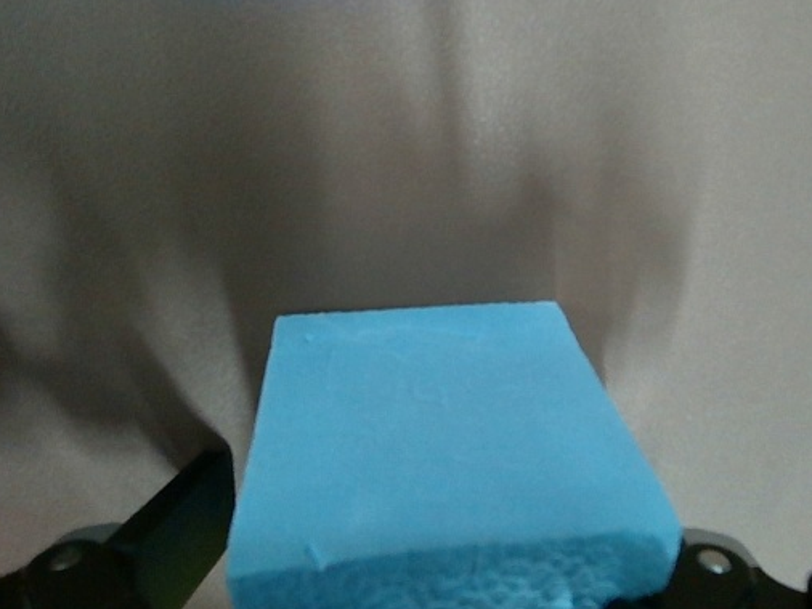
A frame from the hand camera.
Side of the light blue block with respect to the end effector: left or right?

Right

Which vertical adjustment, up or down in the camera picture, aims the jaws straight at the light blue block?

Up

